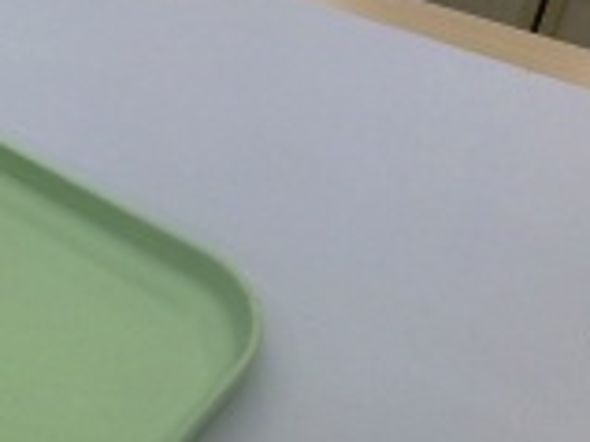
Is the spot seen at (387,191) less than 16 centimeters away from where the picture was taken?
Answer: No
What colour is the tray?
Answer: The tray is light green.
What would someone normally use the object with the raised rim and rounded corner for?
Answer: It looks like a tray, which is normally used for holding or carrying things such as food or small items.
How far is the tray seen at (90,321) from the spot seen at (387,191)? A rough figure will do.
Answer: Approx. 14 centimeters
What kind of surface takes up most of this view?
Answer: It is a smooth, plain, pale bluish-grey surface, like a tabletop.
